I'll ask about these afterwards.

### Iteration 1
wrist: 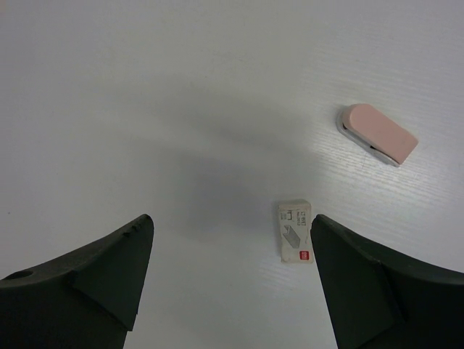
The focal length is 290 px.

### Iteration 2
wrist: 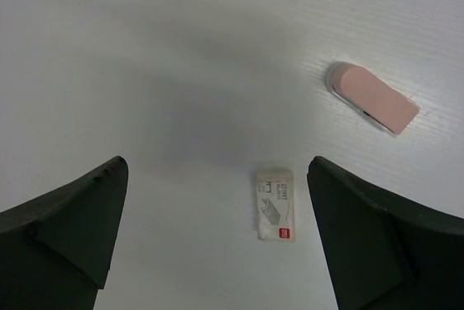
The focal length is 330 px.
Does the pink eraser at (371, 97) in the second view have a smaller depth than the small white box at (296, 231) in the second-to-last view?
Yes.


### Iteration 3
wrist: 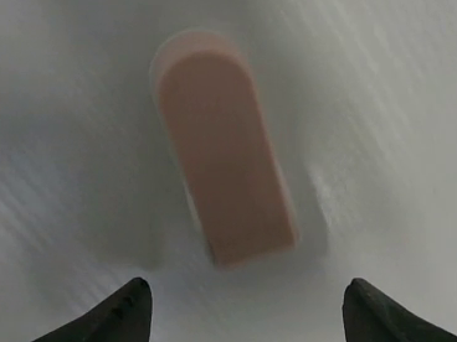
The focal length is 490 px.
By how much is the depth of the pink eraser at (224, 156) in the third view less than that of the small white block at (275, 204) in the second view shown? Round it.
0.14 m.

